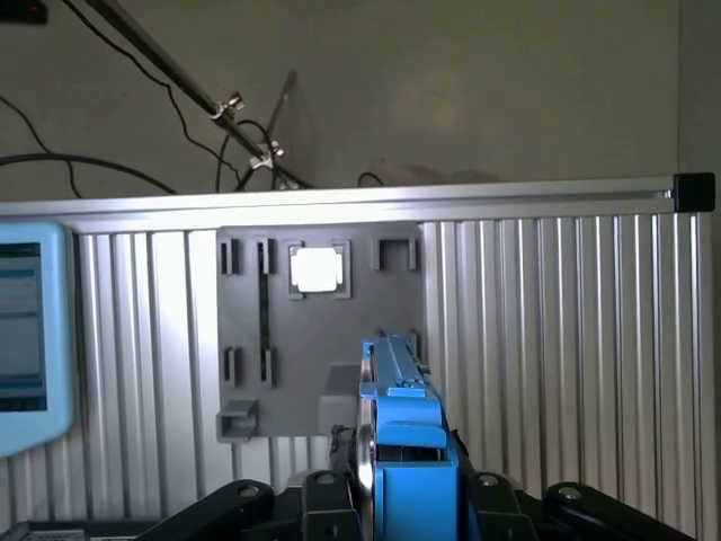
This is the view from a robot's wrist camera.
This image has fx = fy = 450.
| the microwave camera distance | no microwave in view |
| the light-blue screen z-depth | 43 centimetres |
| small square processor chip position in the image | x=316, y=271 |
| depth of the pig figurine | not in the image |
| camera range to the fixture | 45 centimetres |
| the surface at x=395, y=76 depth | 130 centimetres |
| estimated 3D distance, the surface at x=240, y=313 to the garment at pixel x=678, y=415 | can't see any garment |
